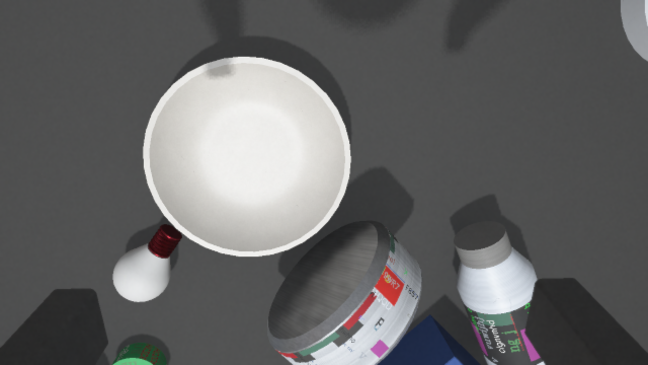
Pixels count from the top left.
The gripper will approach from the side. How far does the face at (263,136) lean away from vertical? 90°
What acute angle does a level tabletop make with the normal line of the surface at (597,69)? 90°
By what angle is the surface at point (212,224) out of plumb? 41°
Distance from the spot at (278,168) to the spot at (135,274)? 10 cm
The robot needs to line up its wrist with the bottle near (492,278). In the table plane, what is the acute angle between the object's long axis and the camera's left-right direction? 66°
